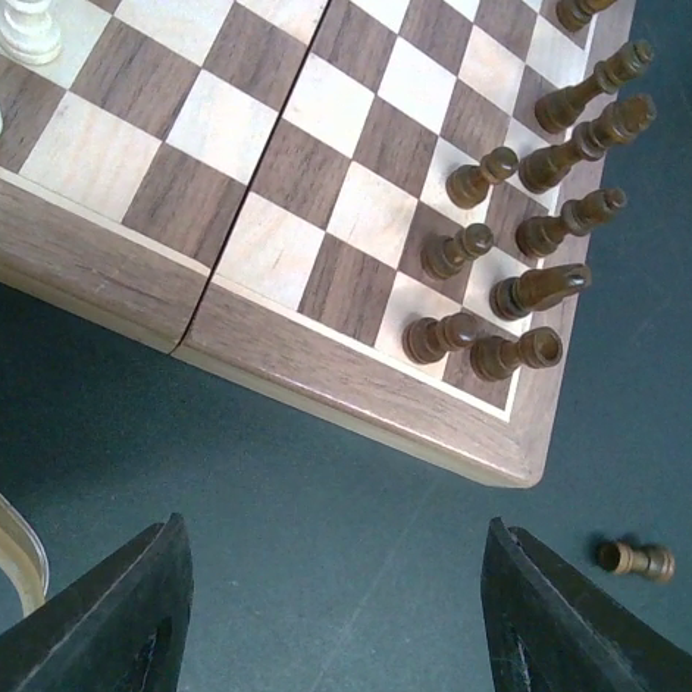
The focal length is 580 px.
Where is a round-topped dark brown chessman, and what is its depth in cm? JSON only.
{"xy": [429, 338], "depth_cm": 19.1}
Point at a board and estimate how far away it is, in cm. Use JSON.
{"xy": [410, 87], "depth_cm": 22.2}
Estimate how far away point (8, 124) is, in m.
0.16
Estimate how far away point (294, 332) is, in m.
0.18
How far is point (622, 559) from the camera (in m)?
0.25
